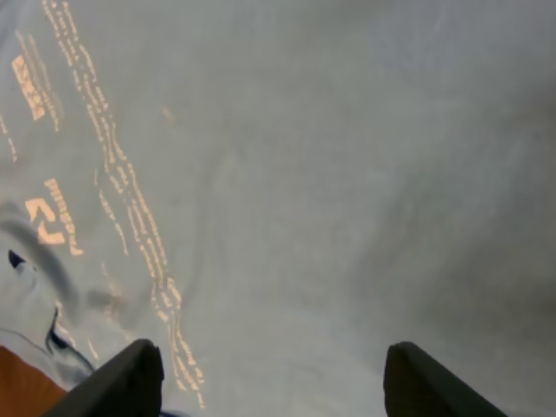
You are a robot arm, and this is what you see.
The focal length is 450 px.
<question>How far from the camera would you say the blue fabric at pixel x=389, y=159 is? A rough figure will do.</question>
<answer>Approximately 6 inches</answer>
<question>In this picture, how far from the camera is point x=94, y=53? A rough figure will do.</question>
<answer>Approximately 9 inches</answer>
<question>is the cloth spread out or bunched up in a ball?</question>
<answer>it's mostly spread out, with some folds at the lower left.</answer>
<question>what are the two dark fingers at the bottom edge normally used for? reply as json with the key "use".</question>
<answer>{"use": "gripping and picking up objects"}</answer>
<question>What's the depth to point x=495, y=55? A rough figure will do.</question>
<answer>Approximately 5 inches</answer>
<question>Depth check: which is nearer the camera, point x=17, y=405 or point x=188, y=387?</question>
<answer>Point x=188, y=387</answer>
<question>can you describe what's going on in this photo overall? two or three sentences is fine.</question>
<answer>a large piece of grey-blue cloth fills almost the whole view, with a worn-looking peach print running down its left side. two dark gripper fingertips poke in from the bottom edge, and a bit of an orange-brown surface shows in the lower left corner.</answer>
